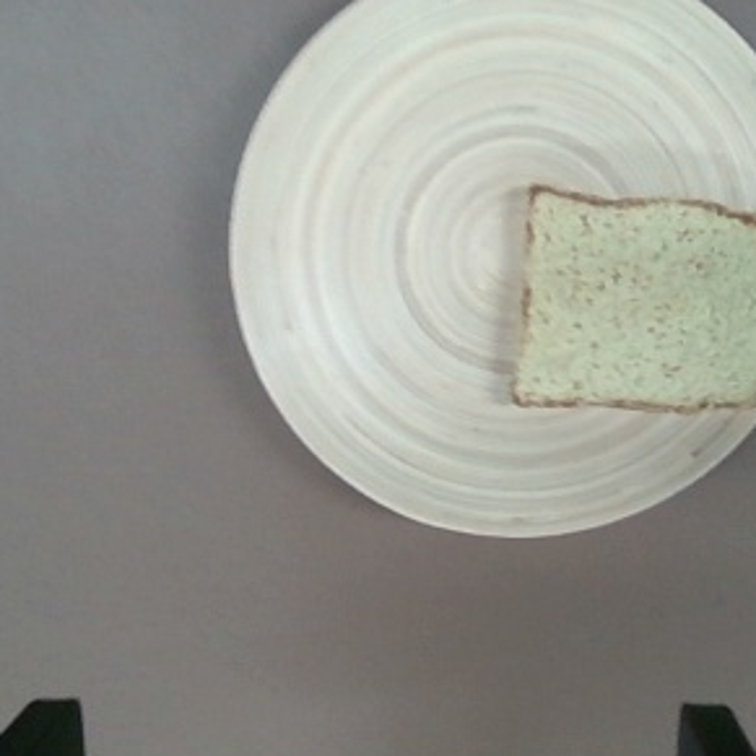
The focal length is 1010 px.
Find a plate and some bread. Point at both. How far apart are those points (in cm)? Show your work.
Plate: at (497, 71), depth ≈ 51.5 cm
Bread: at (663, 305), depth ≈ 52.3 cm
Offset across the image ≈ 14.7 cm
Depth offset = 52.3 − 51.5 = 0.8 cm
Total distance = √(offset across the image² + depth offset²) = √(14.7² + 0.8²) = 14.7 cm
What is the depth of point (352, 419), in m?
0.54
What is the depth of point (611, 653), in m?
0.61
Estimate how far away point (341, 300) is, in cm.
53.7
